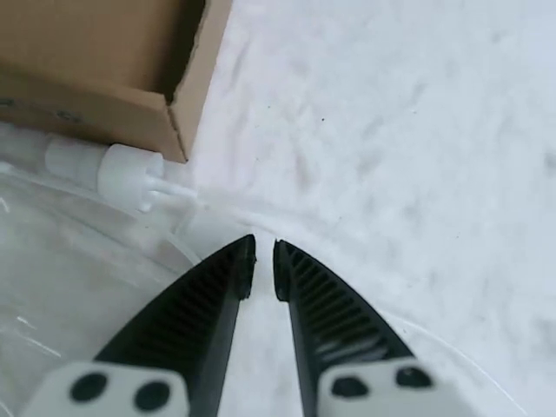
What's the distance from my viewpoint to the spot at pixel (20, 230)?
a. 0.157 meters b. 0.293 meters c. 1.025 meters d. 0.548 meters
a
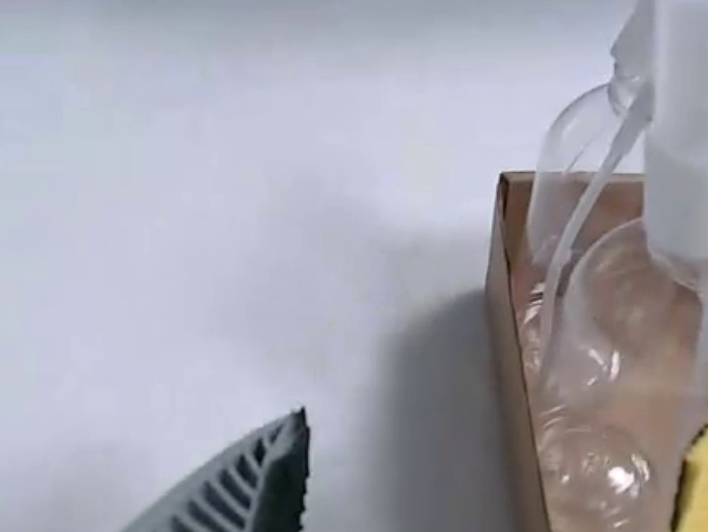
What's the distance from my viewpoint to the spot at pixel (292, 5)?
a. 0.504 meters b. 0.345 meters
b
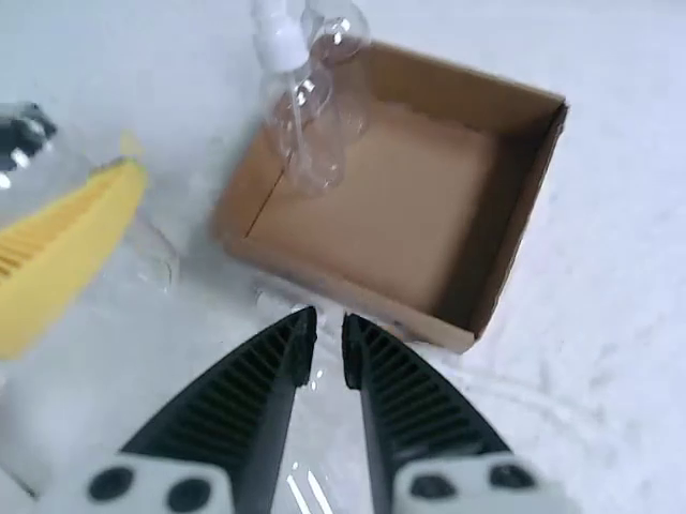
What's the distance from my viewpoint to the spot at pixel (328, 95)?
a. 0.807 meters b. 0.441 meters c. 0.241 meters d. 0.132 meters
c
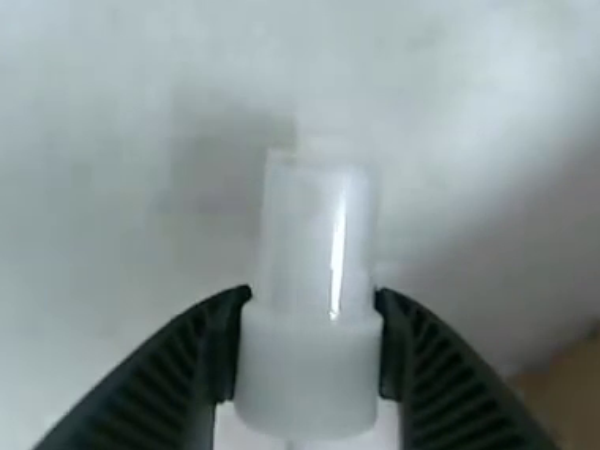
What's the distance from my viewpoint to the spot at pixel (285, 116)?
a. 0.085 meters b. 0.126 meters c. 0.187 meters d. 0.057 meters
b
